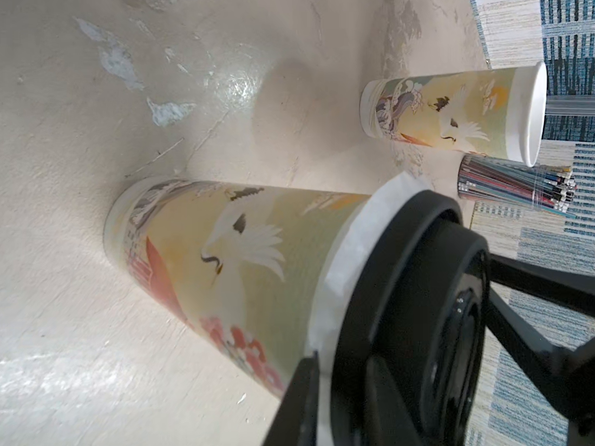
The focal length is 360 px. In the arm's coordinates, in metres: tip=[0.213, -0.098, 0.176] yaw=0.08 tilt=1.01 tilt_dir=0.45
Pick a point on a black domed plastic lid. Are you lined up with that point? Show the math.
Black domed plastic lid: pixel (384, 300)
Where the gripper would land if it went straight down: (267, 339)
Error right in the picture ≈ 0.006 m
Error up in the picture ≈ 0.020 m
Picture right, in the arm's axes = (cos(yaw), sin(yaw)) = (cos(0.08), sin(0.08)) = (0.997, 0.080)
Picture up, in the arm's axes = (-sin(yaw), cos(yaw)) = (-0.080, 0.997)
Move = error right × picture right + error up × picture up = 0.006 × (0.997, 0.080) + 0.020 × (-0.080, 0.997) = (0.004, 0.020) m
Target = tip + move = (0.213, -0.098) + (0.004, 0.020) = (0.217, -0.078) m
Length of the move = √(0.004² + 0.020²) = 0.02040 m
Lined up (within 0.02 m)? 0.02040 ≥ 0.02, so no
